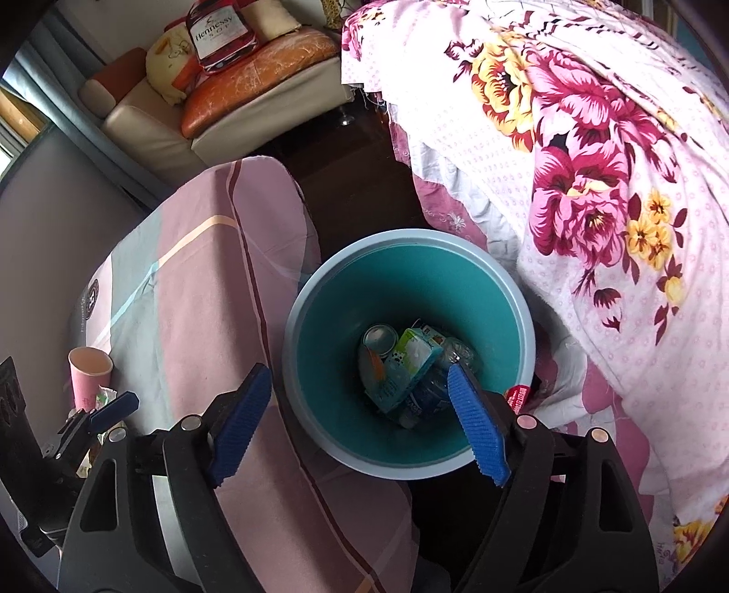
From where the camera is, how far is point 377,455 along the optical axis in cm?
22.3

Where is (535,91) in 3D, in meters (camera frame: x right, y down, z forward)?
(0.143, -0.165, 0.149)

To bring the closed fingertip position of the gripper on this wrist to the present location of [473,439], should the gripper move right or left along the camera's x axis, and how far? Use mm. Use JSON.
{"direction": "right", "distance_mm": 39}

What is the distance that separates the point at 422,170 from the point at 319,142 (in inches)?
32.41

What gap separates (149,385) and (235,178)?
0.306 metres

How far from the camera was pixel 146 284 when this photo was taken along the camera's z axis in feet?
0.937

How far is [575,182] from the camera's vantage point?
149 mm

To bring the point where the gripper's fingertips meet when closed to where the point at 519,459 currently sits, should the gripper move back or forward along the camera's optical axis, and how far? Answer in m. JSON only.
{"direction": "back", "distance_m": 0.070}

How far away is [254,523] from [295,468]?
0.211 ft

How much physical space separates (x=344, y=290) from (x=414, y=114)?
0.260 m

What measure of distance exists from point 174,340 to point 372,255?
22.8cm

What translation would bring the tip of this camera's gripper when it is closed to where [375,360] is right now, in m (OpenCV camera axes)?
(0.021, 0.056, 0.258)

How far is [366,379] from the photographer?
0.393 metres

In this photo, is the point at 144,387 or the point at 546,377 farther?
the point at 546,377

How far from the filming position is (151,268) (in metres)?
0.293

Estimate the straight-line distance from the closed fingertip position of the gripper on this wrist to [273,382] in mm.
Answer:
142

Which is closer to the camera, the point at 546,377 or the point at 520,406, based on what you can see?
the point at 520,406

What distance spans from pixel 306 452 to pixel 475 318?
0.245 m

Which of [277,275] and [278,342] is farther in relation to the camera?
[277,275]

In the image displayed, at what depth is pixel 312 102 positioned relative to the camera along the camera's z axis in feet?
2.777

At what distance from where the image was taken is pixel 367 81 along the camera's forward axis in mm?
406

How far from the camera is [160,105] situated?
2.354 ft

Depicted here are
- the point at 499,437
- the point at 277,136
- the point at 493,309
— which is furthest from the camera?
the point at 277,136

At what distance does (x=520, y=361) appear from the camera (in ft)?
0.682

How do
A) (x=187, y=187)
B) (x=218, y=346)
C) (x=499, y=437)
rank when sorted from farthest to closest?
(x=187, y=187) > (x=218, y=346) > (x=499, y=437)

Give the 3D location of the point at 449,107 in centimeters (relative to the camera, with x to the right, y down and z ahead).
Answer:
(10.2, -21.2, 25.5)

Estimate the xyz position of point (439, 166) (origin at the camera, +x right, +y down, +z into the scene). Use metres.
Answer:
(0.126, -0.203, 0.399)
